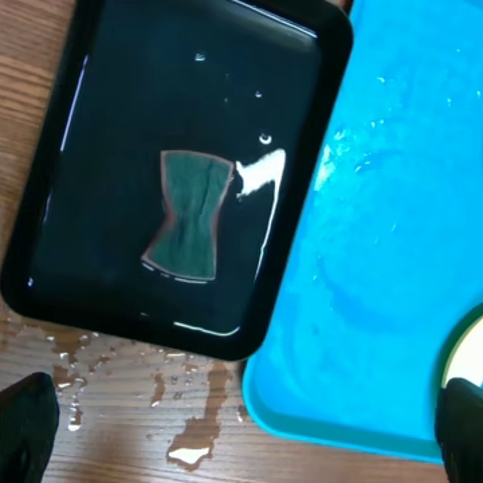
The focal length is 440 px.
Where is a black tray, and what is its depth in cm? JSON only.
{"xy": [197, 79], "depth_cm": 32.9}
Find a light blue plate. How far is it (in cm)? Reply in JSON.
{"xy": [417, 250], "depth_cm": 38.7}
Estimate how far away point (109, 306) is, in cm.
33.2
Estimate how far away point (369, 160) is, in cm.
36.9
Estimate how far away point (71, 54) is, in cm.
29.2
